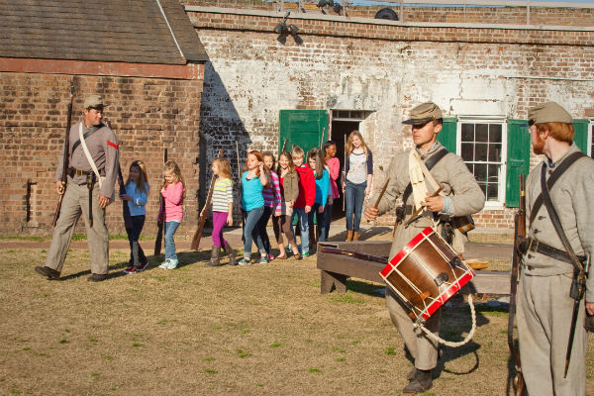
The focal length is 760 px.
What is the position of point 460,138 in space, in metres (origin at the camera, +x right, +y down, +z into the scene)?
(3.78, -1.38, 17.47)

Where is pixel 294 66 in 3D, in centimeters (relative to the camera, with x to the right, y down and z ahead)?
(-5, -289, 1666)

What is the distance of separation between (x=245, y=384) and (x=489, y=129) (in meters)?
13.4

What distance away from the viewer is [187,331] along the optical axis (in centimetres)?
682

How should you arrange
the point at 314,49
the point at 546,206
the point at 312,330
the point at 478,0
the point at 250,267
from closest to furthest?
the point at 546,206
the point at 312,330
the point at 250,267
the point at 314,49
the point at 478,0

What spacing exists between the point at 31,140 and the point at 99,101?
18.9ft

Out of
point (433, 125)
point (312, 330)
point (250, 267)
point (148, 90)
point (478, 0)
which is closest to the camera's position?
point (433, 125)

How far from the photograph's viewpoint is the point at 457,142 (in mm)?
17391

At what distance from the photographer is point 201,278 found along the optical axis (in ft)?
31.3

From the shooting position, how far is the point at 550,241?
4.41 meters

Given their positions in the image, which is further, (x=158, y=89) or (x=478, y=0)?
(x=478, y=0)

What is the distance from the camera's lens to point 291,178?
1155cm

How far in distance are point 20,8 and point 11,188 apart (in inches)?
141

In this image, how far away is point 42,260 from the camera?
34.5 ft

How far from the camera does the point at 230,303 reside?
8.10 metres

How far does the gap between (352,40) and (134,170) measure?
815 centimetres

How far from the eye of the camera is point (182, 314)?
749cm

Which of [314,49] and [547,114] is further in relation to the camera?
[314,49]

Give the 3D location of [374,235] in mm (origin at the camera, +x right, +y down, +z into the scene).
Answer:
(1568, 749, 15273)

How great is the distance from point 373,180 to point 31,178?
7465 millimetres

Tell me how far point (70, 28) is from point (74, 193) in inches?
266

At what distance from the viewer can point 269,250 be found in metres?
11.5

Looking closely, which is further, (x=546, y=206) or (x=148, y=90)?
(x=148, y=90)
